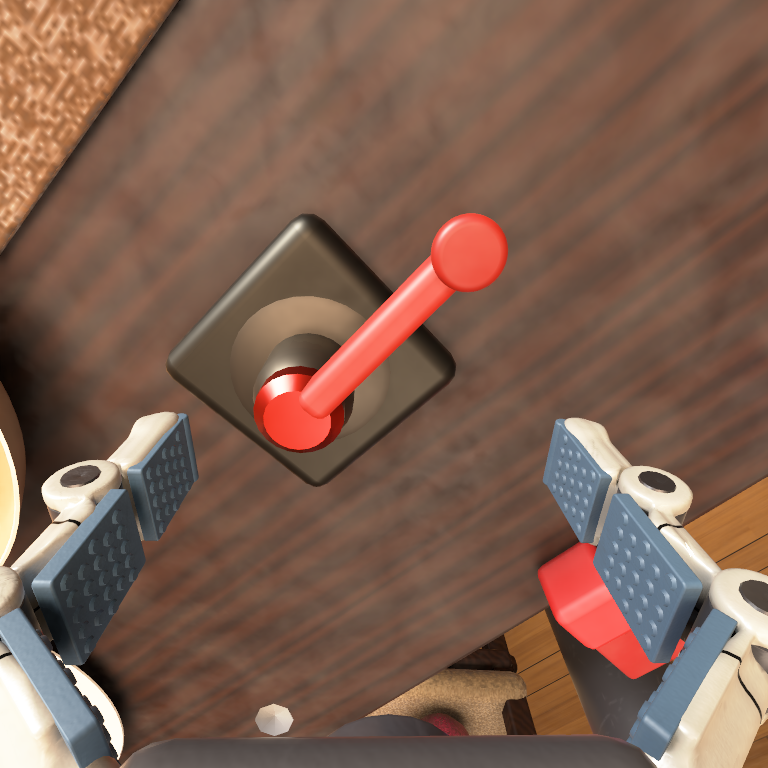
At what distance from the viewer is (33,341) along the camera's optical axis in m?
0.272

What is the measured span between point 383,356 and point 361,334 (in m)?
0.013

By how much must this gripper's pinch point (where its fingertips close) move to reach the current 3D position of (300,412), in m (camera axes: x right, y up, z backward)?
(-0.036, 0.005, -0.078)

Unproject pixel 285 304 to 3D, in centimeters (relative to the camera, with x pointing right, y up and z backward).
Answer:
(-5.3, 4.3, -24.8)

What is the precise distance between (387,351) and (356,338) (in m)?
0.015

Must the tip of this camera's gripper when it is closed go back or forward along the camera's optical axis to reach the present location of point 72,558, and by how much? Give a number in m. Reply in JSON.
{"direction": "back", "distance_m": 0.055}

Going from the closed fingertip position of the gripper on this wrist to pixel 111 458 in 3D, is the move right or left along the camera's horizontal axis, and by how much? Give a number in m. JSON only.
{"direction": "left", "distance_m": 0.063}

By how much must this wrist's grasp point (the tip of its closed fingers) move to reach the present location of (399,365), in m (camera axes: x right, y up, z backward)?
(0.012, 0.030, -0.127)

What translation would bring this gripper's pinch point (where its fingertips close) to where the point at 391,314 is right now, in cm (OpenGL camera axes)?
(0.6, 4.8, -5.3)

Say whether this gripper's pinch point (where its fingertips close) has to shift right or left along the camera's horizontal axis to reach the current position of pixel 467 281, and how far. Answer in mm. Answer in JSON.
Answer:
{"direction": "right", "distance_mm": 36}

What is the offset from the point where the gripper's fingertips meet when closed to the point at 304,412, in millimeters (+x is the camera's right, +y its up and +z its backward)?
(-34, 5, -78)

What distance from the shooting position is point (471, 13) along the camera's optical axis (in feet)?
0.691

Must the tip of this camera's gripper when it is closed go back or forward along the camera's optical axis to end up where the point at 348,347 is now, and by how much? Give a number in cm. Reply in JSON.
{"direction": "forward", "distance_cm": 6.2}

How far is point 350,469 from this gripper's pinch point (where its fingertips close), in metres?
0.184

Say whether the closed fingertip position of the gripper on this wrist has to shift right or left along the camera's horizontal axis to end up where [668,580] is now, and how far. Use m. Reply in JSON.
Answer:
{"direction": "right", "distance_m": 0.056}

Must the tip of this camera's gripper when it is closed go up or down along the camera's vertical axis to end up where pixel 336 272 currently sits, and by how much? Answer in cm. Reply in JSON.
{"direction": "up", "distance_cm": 7.8}

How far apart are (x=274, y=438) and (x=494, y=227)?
136mm

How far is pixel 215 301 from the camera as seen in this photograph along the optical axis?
0.265 metres

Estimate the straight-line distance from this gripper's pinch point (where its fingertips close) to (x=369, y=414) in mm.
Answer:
139

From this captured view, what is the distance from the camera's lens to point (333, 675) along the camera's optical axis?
1.353 feet
